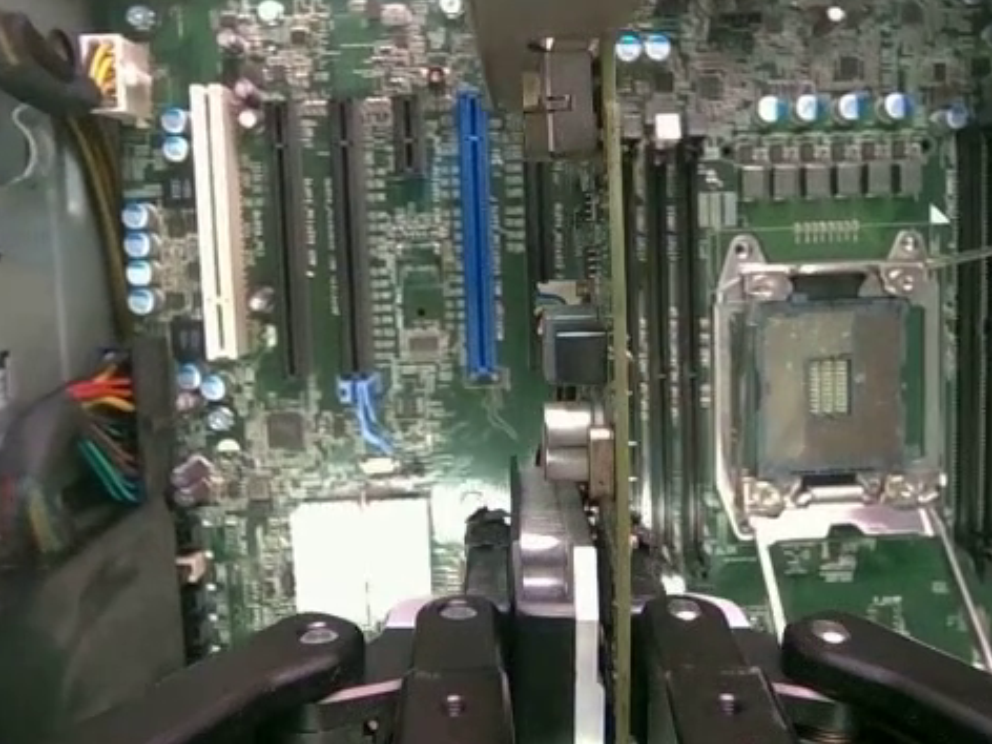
Please estimate how far the CPU socket at (831, 347) lies from the motherboard at (854, 122). No need to be exact. Answer: Measured in 3D, the distance from the CPU socket at (831, 347) to the motherboard at (854, 122) is 7 cm.
Looking at the CPU socket, how wide is it? No need to be exact. Answer: The width of the CPU socket is 8 cm.
distance camera the CPU socket
No need to be exact. Answer: From the lens, the CPU socket is about 27 cm away.
Find the distance between the motherboard at (854, 122) and the camera. No need to be exact. Answer: The distance between the lens and the motherboard at (854, 122) is 27 cm.
